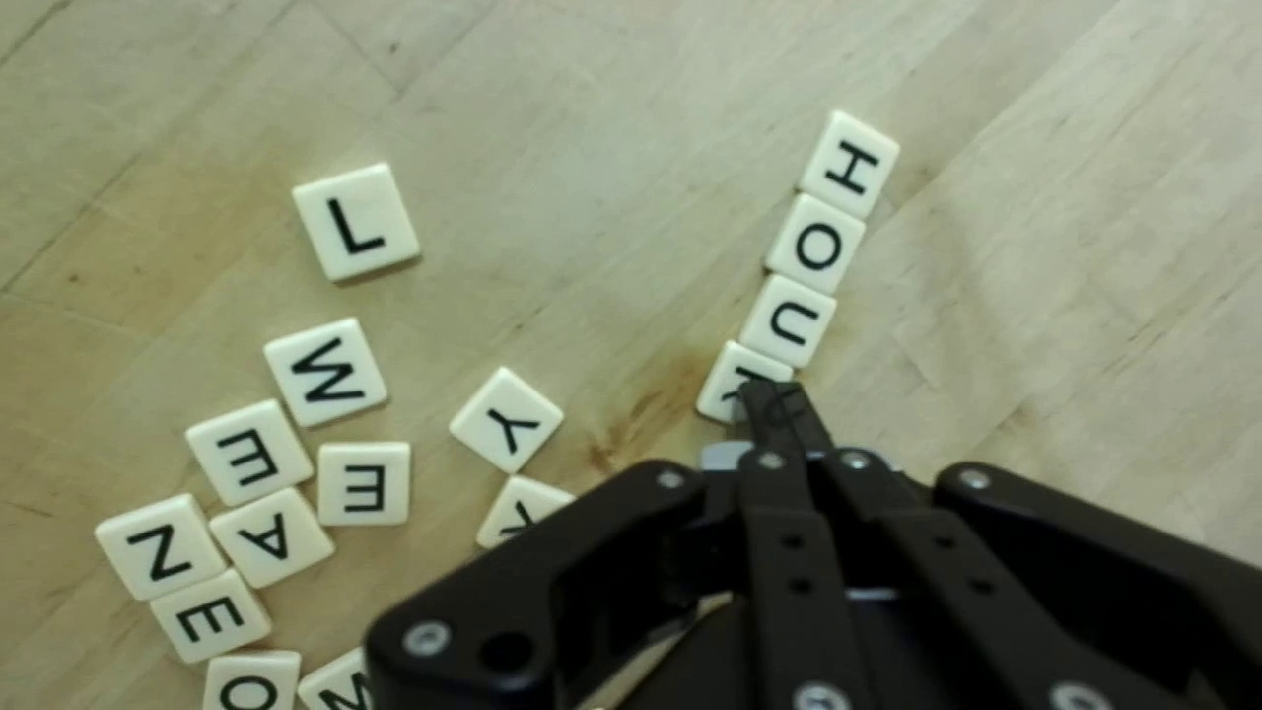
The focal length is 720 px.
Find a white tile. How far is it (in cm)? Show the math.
Pixel: (321, 363)
Opposite edges: (280, 388), (372, 356)
Span in the image = √((372 − 280)² + (388 − 356)²) = 97 px
Actual span ≈ 1.9 cm
Distance = focal length × actual span ÷ span in the image = 720 × 1.9 ÷ 97 = 14.1 cm
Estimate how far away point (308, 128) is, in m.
0.138
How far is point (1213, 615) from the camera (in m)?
0.092
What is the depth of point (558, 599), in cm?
9.4
